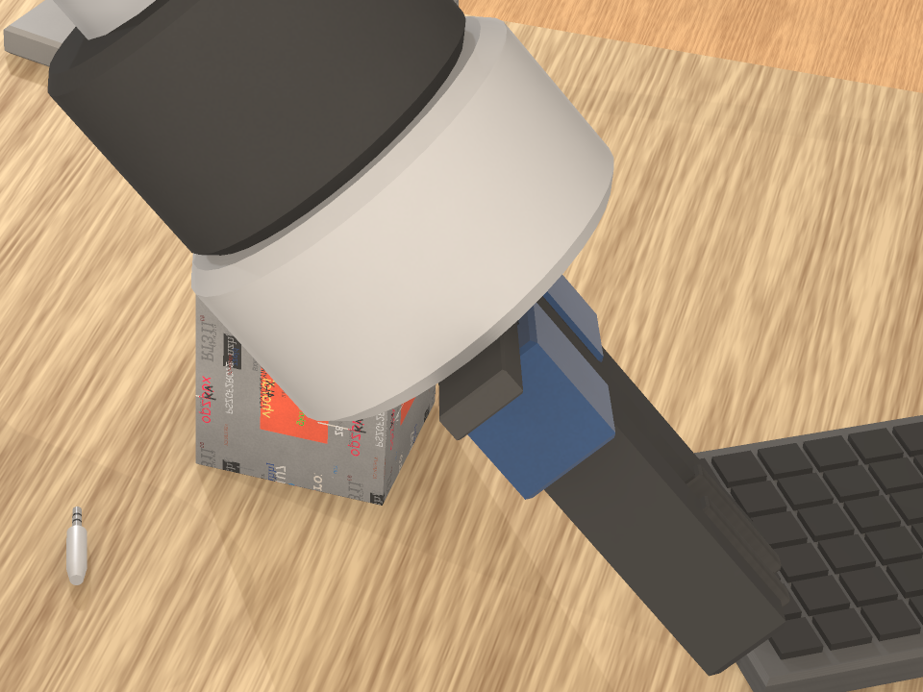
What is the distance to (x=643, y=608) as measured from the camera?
3.608 feet

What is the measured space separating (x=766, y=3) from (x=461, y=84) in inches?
103.05

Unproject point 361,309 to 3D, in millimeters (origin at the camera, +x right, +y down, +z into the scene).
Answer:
(-19, -7, 558)

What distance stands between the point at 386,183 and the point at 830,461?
2.044 feet

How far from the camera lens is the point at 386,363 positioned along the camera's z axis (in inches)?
22.17

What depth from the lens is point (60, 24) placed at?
1391 mm

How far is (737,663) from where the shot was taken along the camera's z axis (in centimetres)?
107.3

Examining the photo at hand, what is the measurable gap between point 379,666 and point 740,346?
0.25 metres

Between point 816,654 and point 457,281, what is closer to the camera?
point 457,281

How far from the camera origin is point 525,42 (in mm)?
1430

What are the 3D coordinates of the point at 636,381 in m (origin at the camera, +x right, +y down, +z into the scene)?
(0.071, 0.014, 1.214)

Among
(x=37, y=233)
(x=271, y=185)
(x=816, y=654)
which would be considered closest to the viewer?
(x=271, y=185)

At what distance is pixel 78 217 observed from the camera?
4.227 ft

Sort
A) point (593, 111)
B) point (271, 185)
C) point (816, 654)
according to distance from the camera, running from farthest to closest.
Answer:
point (593, 111) → point (816, 654) → point (271, 185)

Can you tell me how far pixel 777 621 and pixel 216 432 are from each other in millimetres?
560

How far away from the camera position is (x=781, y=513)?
3.680ft

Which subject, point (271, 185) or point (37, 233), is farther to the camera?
point (37, 233)

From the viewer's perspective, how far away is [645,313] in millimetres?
1252

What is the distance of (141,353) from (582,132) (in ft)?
2.13

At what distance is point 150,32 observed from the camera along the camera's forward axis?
543mm

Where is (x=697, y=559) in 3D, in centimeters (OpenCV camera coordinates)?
(4.7, 4.2, 59.9)

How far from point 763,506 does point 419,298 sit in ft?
1.92
